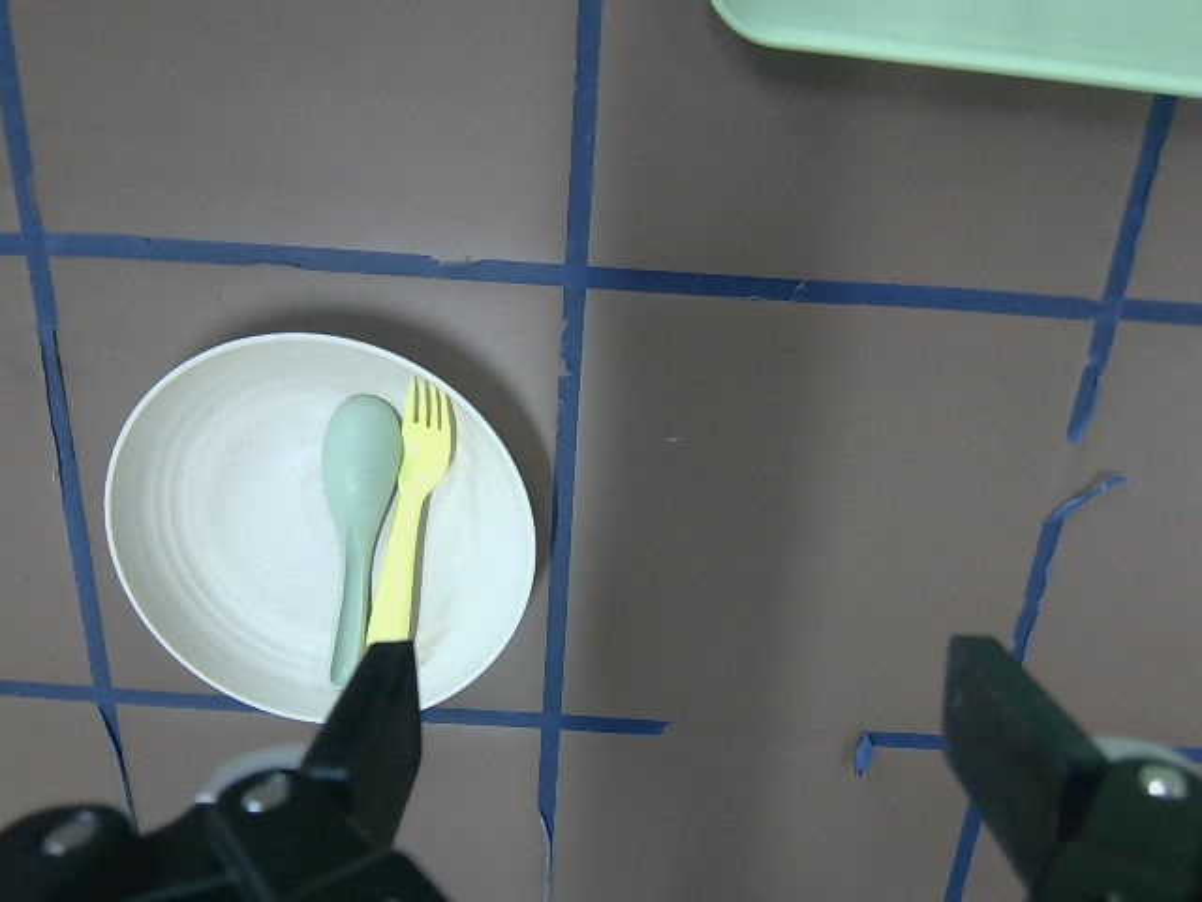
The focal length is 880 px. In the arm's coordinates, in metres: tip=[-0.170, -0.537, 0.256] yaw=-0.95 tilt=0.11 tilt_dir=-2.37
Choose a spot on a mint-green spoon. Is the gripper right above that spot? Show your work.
Mint-green spoon: at (361, 450)
Spot straight below the gripper: (643, 358)
Gap right in the image ≈ -0.129 m
Gap up in the image ≈ -0.037 m
Image right, in the arm's axes = (cos(yaw), sin(yaw)) = (cos(-0.95), sin(-0.95)) = (0.582, -0.813)
Image up, in the arm's axes = (-sin(yaw), cos(yaw)) = (0.813, 0.582)
Move = gap right × image right + gap up × image up = -0.129 × (0.582, -0.813) + (-0.037) × (0.813, 0.582) = (-0.105, 0.083) m
Target = tip + move = (-0.170, -0.537) + (-0.105, 0.083) = (-0.275, -0.454) m
Length of the move = √((-0.105)² + 0.083²) = 0.134 m
Lined up (within 0.02 m)? 0.134 ≥ 0.02, so no
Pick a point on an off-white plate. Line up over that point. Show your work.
Off-white plate: at (222, 549)
Spot straight below the gripper: (643, 358)
Gap right in the image ≈ -0.208 m
Gap up in the image ≈ -0.093 m
Image right, in the arm's axes = (cos(yaw), sin(yaw)) = (cos(-0.95), sin(-0.95)) = (0.582, -0.813)
Image up, in the arm's axes = (-sin(yaw), cos(yaw)) = (0.813, 0.582)
Move = gap right × image right + gap up × image up = -0.208 × (0.582, -0.813) + (-0.093) × (0.813, 0.582) = (-0.197, 0.115) m
Target = tip + move = (-0.170, -0.537) + (-0.197, 0.115) = (-0.367, -0.422) m
Length of the move = √((-0.197)² + 0.115²) = 0.228 m
Lined up already (within 0.02 m)? 0.228 ≥ 0.02, so no
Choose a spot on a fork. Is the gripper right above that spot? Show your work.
Fork: at (427, 423)
Spot straight below the gripper: (643, 358)
Gap right in the image ≈ -0.101 m
Gap up in the image ≈ -0.027 m
Image right, in the arm's axes = (cos(yaw), sin(yaw)) = (cos(-0.95), sin(-0.95)) = (0.582, -0.813)
Image up, in the arm's axes = (-sin(yaw), cos(yaw)) = (0.813, 0.582)
Move = gap right × image right + gap up × image up = -0.101 × (0.582, -0.813) + (-0.027) × (0.813, 0.582) = (-0.081, 0.066) m
Target = tip + move = (-0.170, -0.537) + (-0.081, 0.066) = (-0.251, -0.471) m
Length of the move = √((-0.081)² + 0.066²) = 0.104 m
Lined up (within 0.02 m)? 0.104 ≥ 0.02, so no
